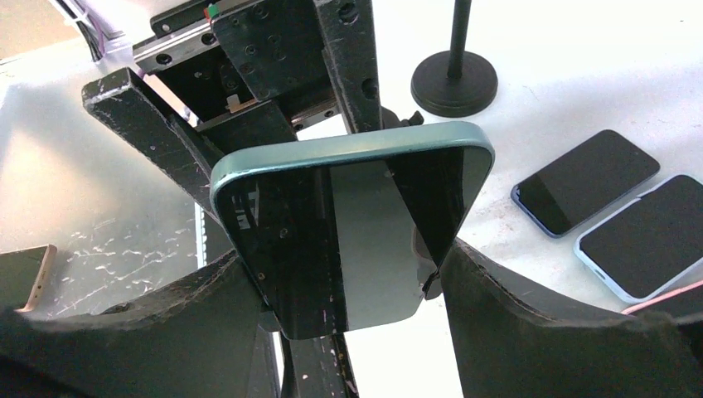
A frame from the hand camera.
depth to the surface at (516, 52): 19.5 in
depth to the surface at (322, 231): 3.9 in
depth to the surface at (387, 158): 3.2 in
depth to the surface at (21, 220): 18.7 in
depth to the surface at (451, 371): 12.5 in
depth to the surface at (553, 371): 2.4 in
